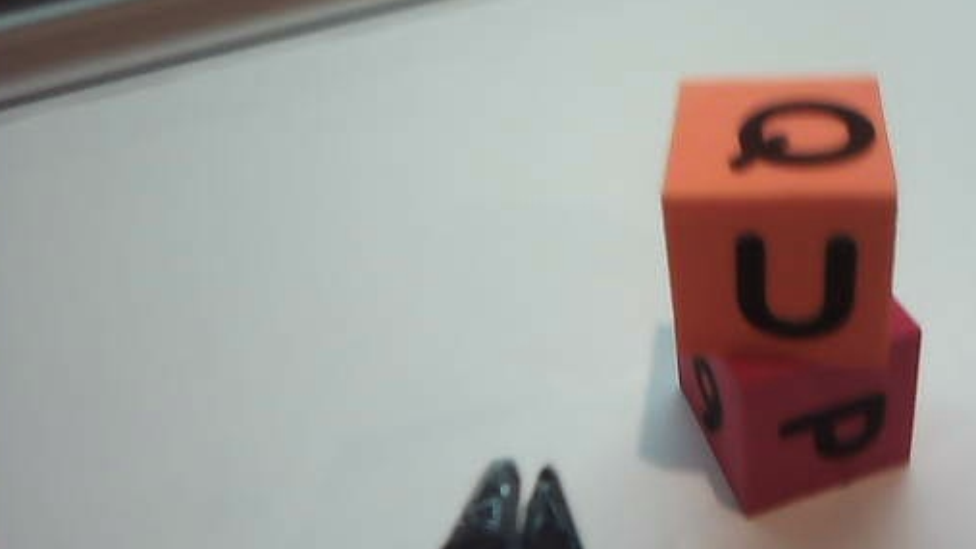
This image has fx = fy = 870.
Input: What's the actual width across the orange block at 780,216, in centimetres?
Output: approximately 5.1 cm
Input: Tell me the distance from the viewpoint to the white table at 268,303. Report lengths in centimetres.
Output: approximately 34.5 cm
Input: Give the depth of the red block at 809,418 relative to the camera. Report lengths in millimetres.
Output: approximately 229 mm
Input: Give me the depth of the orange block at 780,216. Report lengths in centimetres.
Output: approximately 19.8 cm
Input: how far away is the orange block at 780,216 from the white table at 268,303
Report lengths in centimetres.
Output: approximately 23.1 cm
